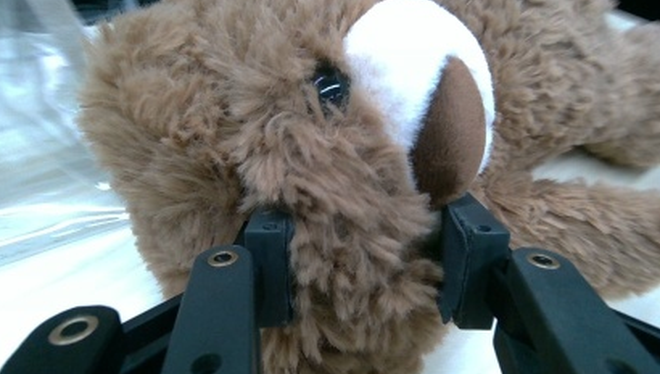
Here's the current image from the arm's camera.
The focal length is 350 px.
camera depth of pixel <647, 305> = 16.4 cm
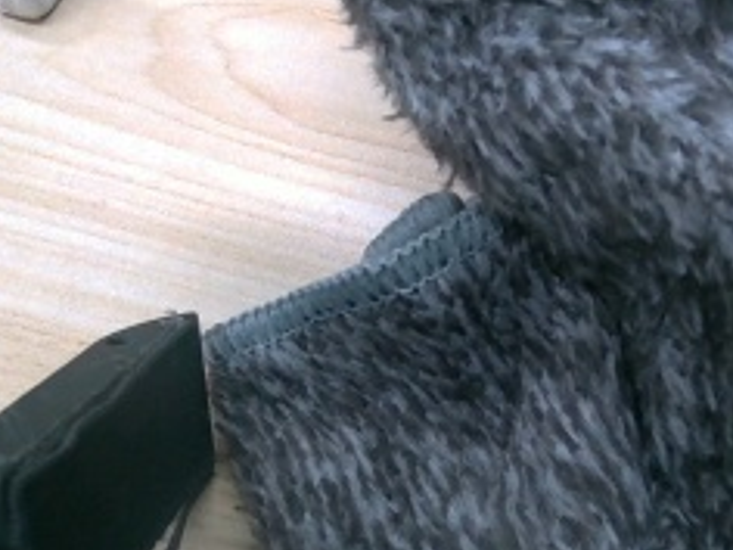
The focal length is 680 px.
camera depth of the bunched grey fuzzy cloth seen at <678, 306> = 6.7 cm
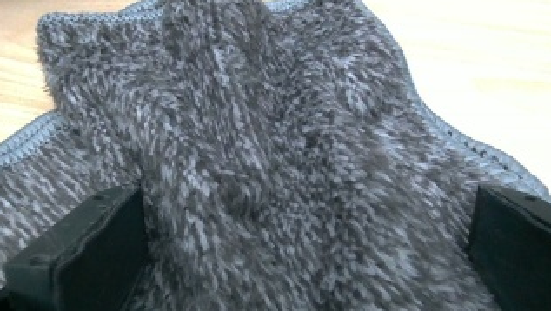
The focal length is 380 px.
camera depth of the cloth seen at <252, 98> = 9.4 cm
